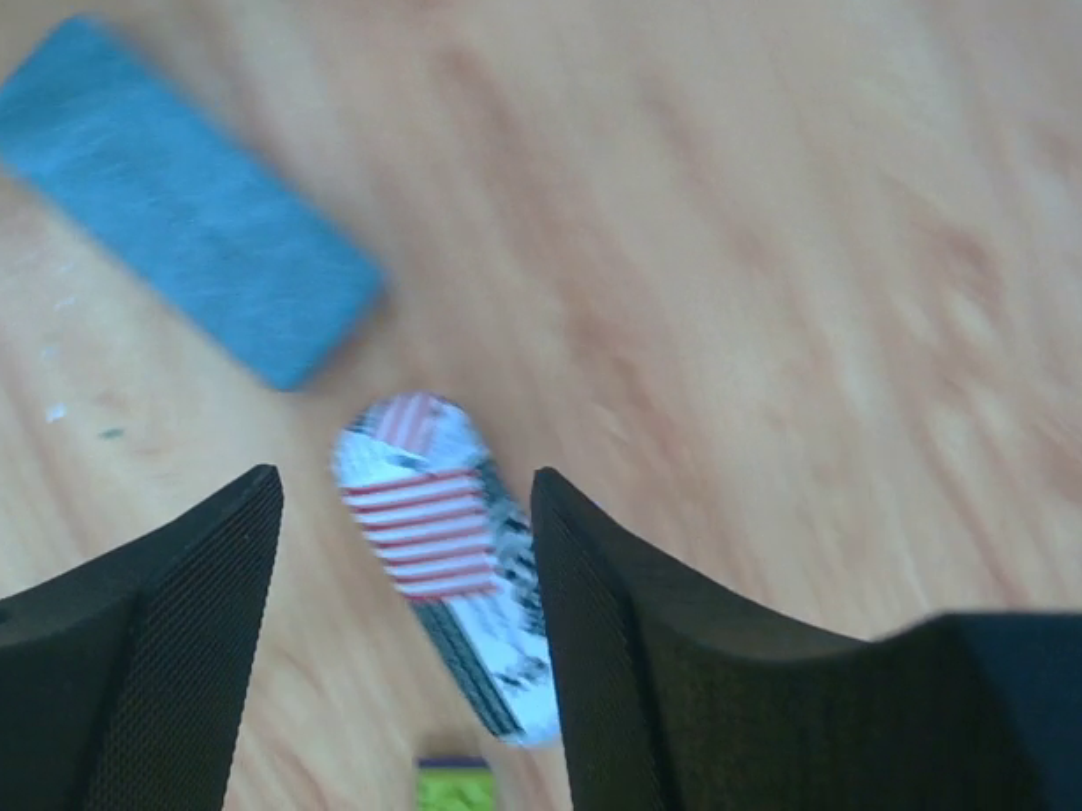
1. I'd like to know the width of the pale blue cloth at pixel 90,125.
approximately 6.3 cm
2. Estimate the actual length of the pale blue cloth at pixel 90,125.
approximately 16.1 cm
